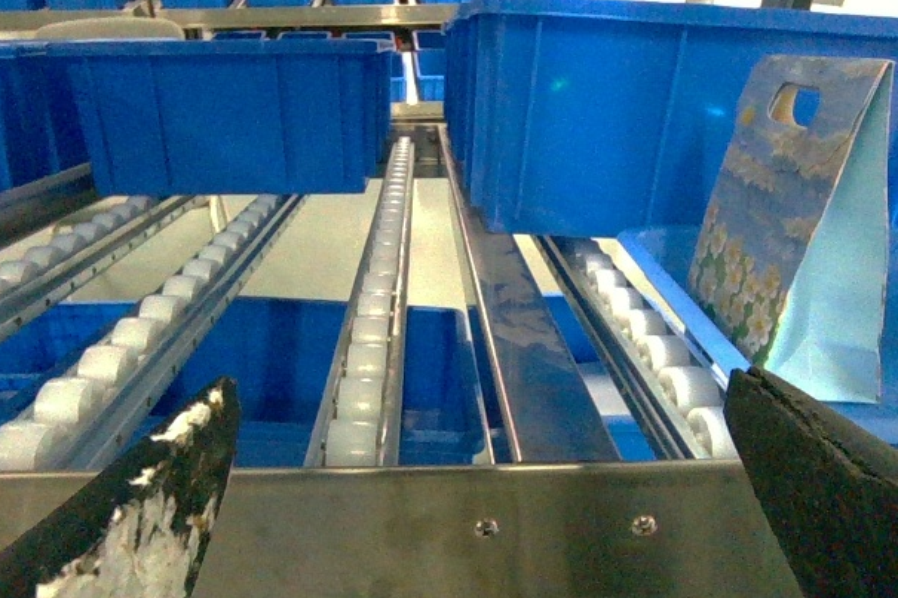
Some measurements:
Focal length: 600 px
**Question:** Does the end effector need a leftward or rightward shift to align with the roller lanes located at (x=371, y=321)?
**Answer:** For the roller lanes located at (x=371, y=321), it's left.

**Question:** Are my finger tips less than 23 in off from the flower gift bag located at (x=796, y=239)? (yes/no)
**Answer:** yes

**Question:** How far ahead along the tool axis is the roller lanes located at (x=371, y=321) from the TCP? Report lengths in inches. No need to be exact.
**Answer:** The roller lanes located at (x=371, y=321) is 9 in ahead.

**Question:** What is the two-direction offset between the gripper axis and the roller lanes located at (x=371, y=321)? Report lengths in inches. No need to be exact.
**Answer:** To center the roller lanes located at (x=371, y=321) on the tool axis, the gripper moves 2 in to the left and 6 in down.

